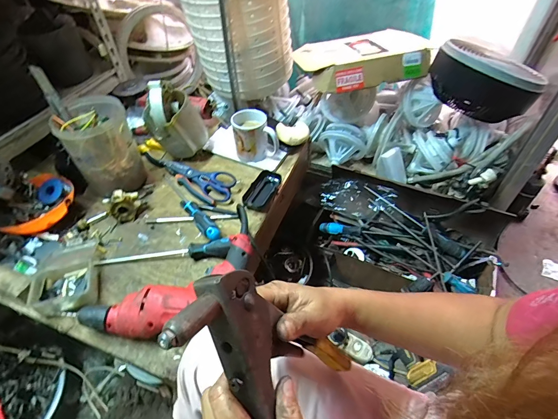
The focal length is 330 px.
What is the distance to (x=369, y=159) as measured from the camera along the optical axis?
1035mm

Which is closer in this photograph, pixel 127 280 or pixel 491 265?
pixel 127 280

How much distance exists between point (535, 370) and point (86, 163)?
749 millimetres

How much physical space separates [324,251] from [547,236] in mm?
774

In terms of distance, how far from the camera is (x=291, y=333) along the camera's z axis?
0.873 feet

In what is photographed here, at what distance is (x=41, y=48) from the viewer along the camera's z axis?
2.761ft

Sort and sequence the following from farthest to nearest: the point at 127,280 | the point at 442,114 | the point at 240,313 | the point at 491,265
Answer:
the point at 442,114 → the point at 491,265 → the point at 127,280 → the point at 240,313

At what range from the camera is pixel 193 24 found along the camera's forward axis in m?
0.880

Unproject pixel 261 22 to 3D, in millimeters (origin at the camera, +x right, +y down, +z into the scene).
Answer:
(-46, -478, 843)

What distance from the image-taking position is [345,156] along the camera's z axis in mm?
972

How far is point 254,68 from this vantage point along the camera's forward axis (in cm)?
92.4

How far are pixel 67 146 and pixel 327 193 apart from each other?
0.633 metres

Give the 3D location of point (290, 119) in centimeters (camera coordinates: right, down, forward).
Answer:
(3.5, -28.2, 102.8)

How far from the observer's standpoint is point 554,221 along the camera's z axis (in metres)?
1.107

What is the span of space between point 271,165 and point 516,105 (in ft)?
1.949

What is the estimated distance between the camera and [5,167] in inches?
25.56

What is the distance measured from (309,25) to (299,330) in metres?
1.267

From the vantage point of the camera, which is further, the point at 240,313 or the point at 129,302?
the point at 129,302

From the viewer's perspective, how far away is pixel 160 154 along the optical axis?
2.814 feet

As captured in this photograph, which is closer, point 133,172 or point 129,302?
point 129,302

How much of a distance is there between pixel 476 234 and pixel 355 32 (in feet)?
2.593

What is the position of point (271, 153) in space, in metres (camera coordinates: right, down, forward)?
(-0.018, -0.136, 0.798)

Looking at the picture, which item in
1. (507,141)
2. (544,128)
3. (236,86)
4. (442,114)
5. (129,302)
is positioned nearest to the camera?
(129,302)
